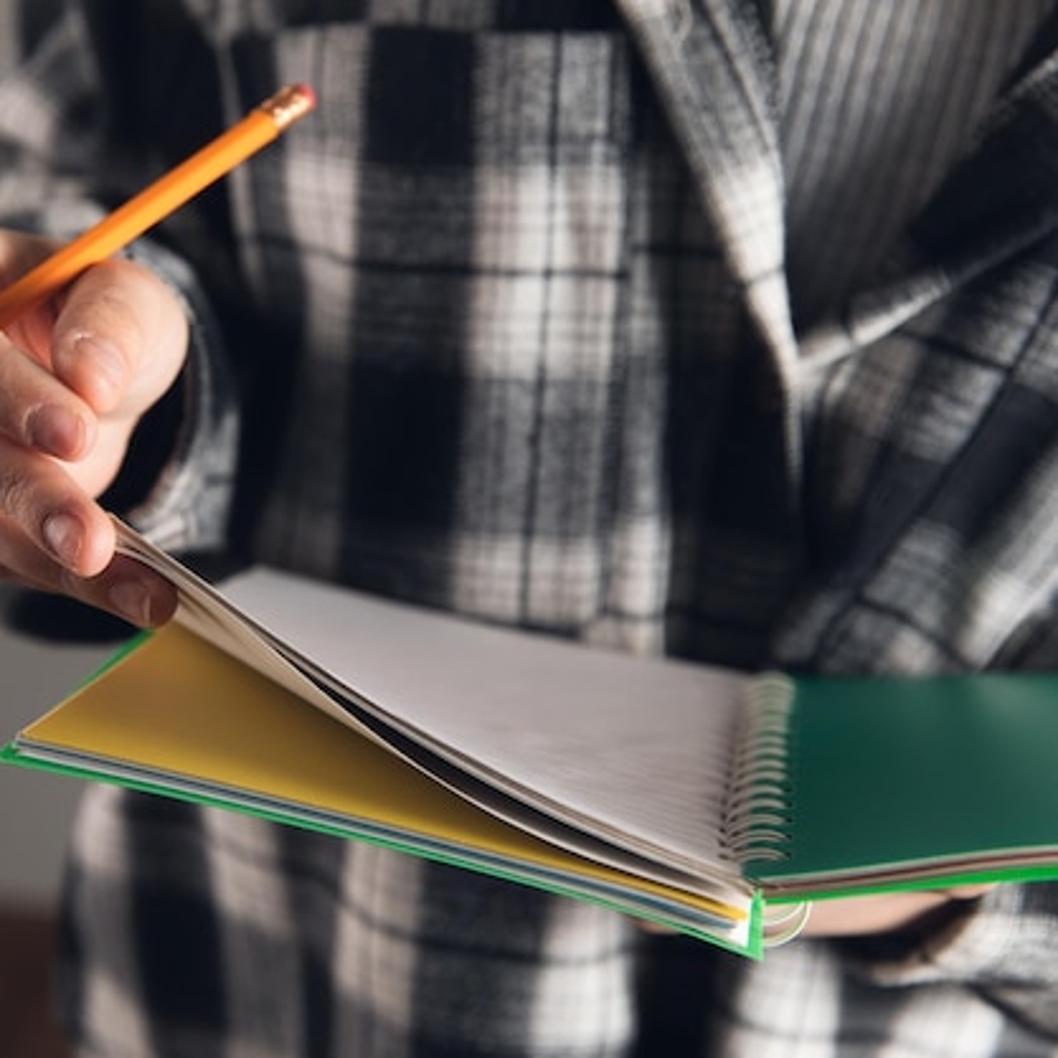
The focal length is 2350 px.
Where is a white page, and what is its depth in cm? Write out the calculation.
Location: (531, 711)
Edge pixels: (227, 584), (724, 792)
Span in the image = √((724 - 227)² + (792 - 584)²) = 539 px
Real span ≈ 12.6 cm
Depth = focal length × real span / span in the image = 2350 × 12.6 / 539 = 54.9 cm
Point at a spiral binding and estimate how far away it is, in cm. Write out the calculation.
Location: (759, 775)
Edge pixels: (752, 858), (772, 673)
Span in the image = √((772 - 752)² + (858 - 673)²) = 186 px
Real span ≈ 4.2 cm
Depth = focal length × real span / span in the image = 2350 × 4.2 / 186 = 53.1 cm
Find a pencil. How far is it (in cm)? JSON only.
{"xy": [46, 282], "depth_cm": 55.3}
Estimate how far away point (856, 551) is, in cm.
60.9
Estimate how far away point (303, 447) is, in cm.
67.5
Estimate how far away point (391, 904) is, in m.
0.659
